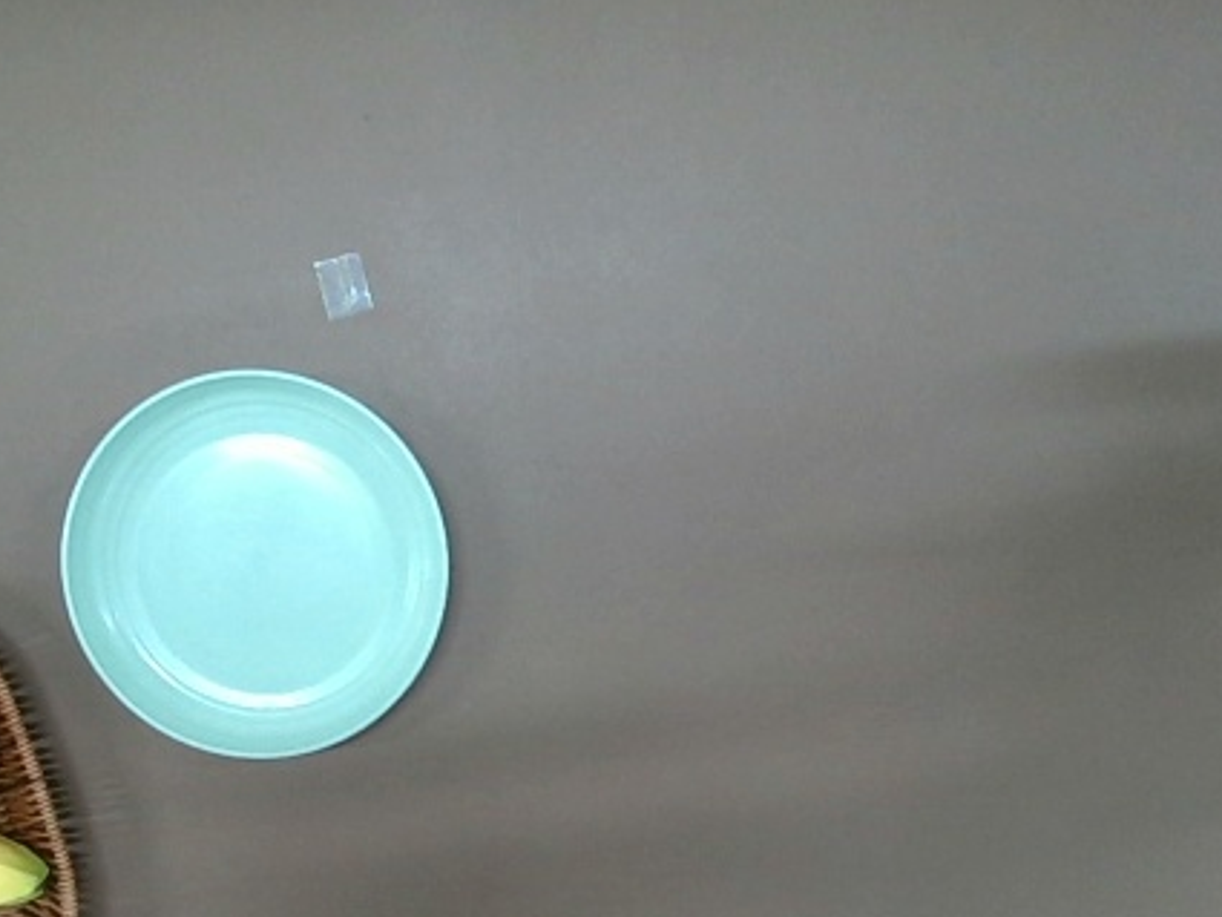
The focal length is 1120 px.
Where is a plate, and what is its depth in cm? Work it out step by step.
Pixel: (251, 527)
Opposite edges: (254, 372), (254, 757)
Span in pixels = 757 - 372 = 385 px
Real span ≈ 19.7 cm
Depth = focal length * real span / span in pixels = 1120 * 19.7 / 385 = 57.3 cm
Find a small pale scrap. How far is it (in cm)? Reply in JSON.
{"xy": [340, 277], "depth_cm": 56.9}
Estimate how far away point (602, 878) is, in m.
0.61
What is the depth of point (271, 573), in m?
0.58
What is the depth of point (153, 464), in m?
0.57
